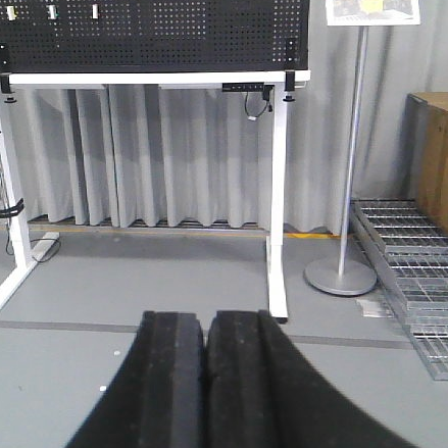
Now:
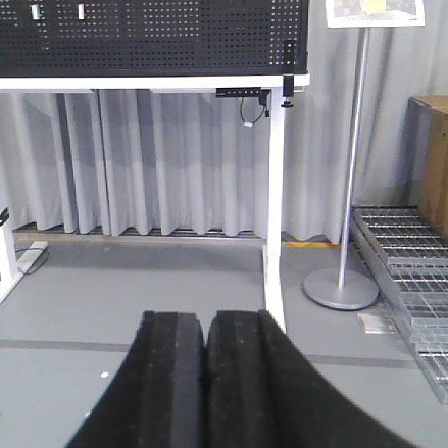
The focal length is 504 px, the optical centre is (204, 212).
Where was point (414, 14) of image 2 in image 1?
[410, 14]
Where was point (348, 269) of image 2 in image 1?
[348, 259]
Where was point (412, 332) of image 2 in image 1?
[408, 315]
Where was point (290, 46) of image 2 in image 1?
[291, 43]
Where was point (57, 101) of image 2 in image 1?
[69, 97]
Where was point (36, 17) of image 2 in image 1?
[53, 17]
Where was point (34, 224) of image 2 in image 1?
[45, 216]
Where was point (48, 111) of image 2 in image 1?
[60, 107]
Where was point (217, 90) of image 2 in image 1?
[223, 85]
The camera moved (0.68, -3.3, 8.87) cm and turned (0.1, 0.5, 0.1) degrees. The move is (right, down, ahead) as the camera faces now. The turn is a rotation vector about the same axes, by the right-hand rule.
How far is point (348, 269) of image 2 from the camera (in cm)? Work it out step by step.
Same point in image 1: (348, 259)
Lens distortion: small
Without the rotation = (348, 259) rotated by (-0.1, -0.5, -0.1) degrees = (343, 260)
Disparity in y = 260 − 269 = -9 px, too small to triangulate
Estimated depth ≈ 208.4 cm
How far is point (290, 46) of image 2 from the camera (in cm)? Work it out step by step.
Same point in image 1: (291, 43)
Lens distortion: small
Without the rotation = (291, 43) rotated by (-0.1, -0.5, -0.1) degrees = (286, 44)
Disparity in x = 286 − 290 = -4 px, too small to triangulate
Estimated depth ≈ 138.7 cm
